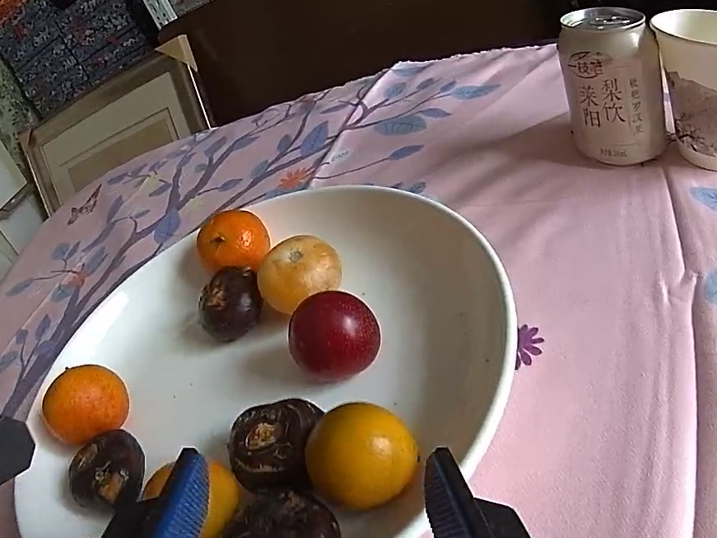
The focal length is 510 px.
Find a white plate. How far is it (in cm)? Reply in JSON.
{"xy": [481, 298], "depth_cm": 20.1}
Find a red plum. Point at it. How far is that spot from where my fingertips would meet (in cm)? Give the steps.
Where the fingertips would meet: at (323, 472), depth ≈ 12.9 cm
Red plum: at (334, 335), depth ≈ 20.6 cm
Ahead = object depth - fingertip depth = 20.6 - 12.9 = 7.7 cm
Right of the fingertips ≈ 0.5 cm
Down from the fingertips ≈ -3.5 cm
Total distance = √(ahead² + right² + down²) = √(7.7² + 0.5² + (-3.5)²) = 8.5 cm
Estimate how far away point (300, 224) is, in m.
0.302
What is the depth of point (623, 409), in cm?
16.5
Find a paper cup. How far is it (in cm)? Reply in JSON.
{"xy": [715, 88], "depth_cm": 18.3}
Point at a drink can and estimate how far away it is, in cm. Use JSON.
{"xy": [612, 84], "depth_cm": 22.5}
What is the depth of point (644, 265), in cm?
20.4
